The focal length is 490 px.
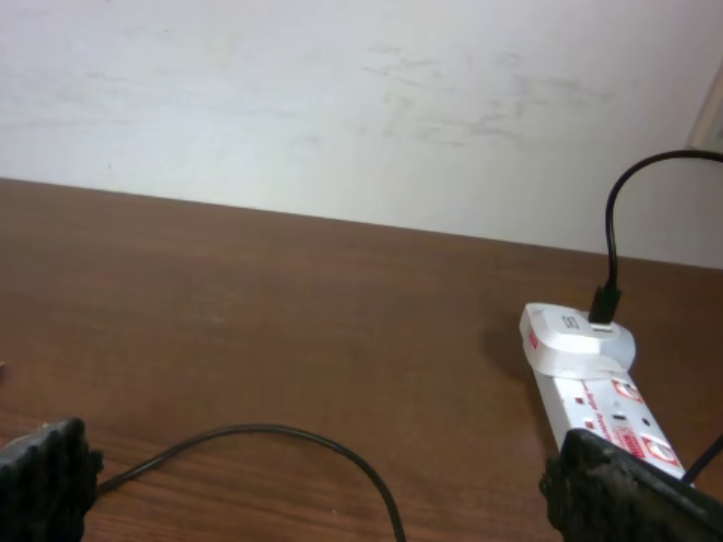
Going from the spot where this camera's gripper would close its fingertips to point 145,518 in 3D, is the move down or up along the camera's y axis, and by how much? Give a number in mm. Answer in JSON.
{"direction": "down", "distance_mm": 98}

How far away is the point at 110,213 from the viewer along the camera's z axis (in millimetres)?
577

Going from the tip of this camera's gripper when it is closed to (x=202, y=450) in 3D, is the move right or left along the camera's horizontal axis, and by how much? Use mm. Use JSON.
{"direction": "left", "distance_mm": 91}

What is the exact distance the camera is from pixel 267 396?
0.342 m

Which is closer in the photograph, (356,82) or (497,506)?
(497,506)

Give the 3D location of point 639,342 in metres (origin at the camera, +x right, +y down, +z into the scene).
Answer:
(0.252, 0.065, 0.462)

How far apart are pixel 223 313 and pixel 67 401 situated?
0.469 feet

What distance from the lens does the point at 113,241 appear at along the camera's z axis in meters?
0.513

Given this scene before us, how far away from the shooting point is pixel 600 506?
8.3 centimetres

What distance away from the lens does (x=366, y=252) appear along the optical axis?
0.561 metres

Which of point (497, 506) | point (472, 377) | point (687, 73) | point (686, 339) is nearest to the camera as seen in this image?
point (497, 506)

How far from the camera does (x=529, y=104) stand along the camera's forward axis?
54.8cm

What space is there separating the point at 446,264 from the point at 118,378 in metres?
0.357

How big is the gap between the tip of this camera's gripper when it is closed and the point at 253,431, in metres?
0.237

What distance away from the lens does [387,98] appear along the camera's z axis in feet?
1.820

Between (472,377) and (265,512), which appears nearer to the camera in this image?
(265,512)

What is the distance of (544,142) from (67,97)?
574 mm

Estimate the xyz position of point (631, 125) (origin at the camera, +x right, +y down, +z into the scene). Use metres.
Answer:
(0.294, -0.159, 0.551)

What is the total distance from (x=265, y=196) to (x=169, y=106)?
15.8 centimetres

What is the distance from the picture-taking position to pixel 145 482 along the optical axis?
0.270 meters

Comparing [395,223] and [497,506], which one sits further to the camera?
[395,223]

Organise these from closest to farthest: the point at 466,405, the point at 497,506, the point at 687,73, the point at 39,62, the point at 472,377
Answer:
the point at 497,506
the point at 466,405
the point at 472,377
the point at 687,73
the point at 39,62

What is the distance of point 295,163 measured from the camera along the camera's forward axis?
0.598 meters

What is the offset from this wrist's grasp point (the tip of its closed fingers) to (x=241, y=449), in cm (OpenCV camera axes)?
(-6.8, 7.6, 20.4)

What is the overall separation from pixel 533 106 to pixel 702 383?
0.316 metres

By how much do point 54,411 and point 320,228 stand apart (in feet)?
1.203

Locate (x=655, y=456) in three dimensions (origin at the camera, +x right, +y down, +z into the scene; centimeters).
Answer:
(17.7, 11.2, 30.6)
